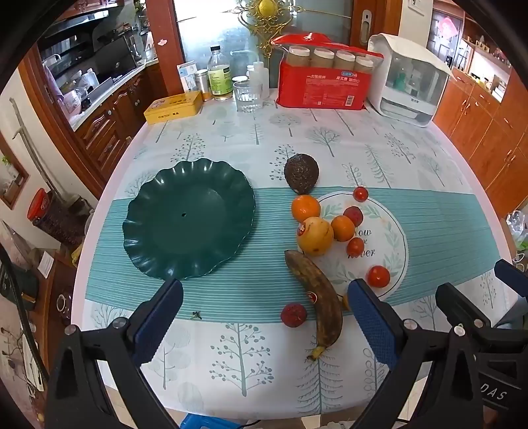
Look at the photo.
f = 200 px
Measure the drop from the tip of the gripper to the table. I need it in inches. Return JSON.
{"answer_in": 6.0}
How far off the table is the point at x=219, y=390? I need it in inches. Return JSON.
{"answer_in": 0.0}
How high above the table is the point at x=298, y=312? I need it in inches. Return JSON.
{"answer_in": 0.9}
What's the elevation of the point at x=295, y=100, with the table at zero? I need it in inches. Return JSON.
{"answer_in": 1.2}
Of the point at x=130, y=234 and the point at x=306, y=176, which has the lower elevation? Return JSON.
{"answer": "point at x=130, y=234"}
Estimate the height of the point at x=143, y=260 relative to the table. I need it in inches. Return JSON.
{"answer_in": 0.8}
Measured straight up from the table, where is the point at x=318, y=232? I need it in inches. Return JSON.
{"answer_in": 2.0}
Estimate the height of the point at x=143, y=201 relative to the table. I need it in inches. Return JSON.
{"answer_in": 0.7}
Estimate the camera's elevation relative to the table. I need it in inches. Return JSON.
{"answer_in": 11.1}
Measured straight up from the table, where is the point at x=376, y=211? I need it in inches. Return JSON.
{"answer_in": 0.0}
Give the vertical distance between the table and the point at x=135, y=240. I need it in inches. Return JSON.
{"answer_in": 0.7}
